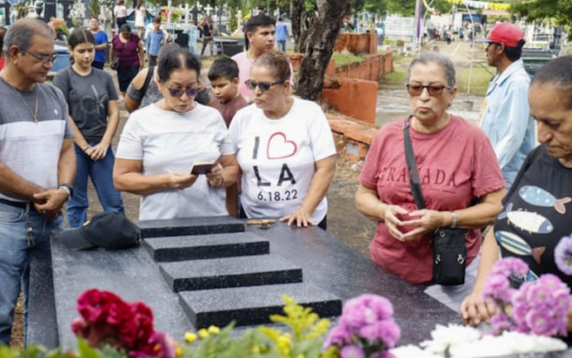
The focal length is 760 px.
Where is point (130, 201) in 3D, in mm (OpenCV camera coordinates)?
(-1536, 217, 7497)

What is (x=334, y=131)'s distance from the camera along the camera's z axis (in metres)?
8.93

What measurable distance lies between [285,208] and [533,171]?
1.62 metres

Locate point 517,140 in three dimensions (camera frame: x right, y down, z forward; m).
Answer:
(1.30, -0.21, 4.29)

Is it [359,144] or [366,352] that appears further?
[359,144]

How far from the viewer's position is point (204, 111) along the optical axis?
11.7 feet

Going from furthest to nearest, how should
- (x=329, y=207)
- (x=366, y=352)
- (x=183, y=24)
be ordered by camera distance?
(x=183, y=24) > (x=329, y=207) > (x=366, y=352)

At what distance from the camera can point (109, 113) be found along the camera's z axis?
5.44m

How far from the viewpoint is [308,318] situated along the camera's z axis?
1.47 m

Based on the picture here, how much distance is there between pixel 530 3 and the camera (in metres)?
20.2

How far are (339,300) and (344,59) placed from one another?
18.5 meters

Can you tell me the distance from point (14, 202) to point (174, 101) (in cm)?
83

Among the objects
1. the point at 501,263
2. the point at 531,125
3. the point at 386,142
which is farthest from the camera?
the point at 531,125

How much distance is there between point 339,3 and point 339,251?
795 cm

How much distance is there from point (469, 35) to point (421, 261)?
73.1m

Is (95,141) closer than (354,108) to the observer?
Yes

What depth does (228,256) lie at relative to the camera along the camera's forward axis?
9.30 ft

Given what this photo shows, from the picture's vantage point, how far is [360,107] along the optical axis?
11.7 m

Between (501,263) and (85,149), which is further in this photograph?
(85,149)

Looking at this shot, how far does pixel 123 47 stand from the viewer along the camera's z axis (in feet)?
41.1

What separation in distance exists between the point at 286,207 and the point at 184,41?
19.9 metres

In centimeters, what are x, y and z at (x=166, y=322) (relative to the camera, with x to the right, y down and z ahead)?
(-35, 42, 222)

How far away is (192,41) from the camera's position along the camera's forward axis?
27239mm
